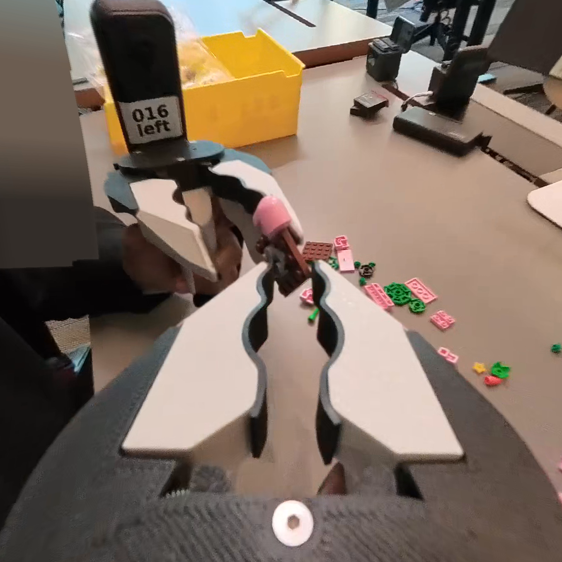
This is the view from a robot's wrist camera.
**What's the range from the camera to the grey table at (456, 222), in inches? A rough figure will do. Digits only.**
16

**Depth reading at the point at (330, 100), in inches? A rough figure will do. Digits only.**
26

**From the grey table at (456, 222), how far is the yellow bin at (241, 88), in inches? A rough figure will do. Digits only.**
14

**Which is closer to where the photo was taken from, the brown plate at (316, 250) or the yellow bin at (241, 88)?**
brown plate

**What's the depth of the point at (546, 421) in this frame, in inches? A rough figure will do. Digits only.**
10

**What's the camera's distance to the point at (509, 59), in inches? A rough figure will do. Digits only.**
14

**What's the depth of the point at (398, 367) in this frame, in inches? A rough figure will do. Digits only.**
3

